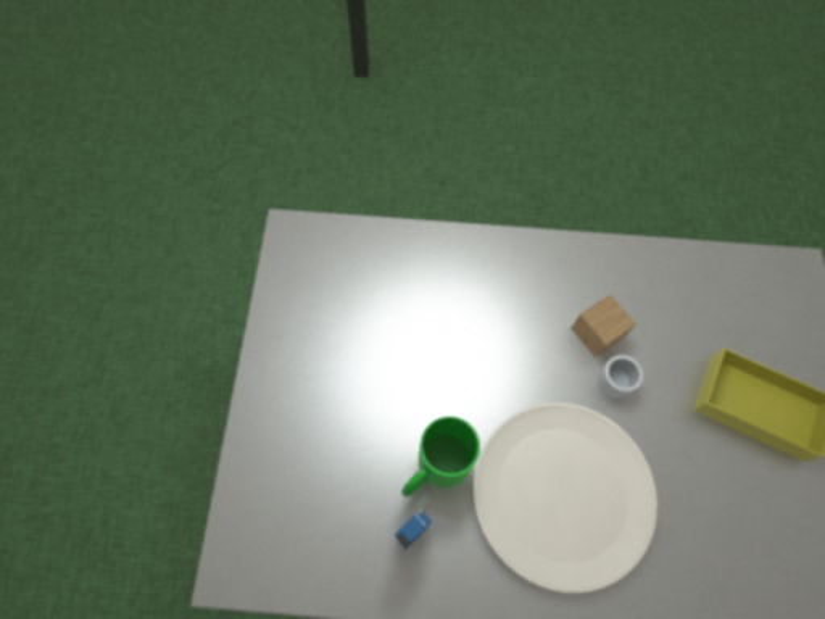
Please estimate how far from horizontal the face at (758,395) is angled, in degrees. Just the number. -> 0
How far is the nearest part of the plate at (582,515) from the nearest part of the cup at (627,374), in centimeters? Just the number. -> 3
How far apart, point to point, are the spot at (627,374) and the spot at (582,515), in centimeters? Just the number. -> 18
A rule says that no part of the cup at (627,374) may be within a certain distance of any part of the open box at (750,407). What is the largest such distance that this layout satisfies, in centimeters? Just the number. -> 8
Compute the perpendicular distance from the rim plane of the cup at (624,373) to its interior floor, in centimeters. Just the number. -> 4
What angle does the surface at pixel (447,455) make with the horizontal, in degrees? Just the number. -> 0
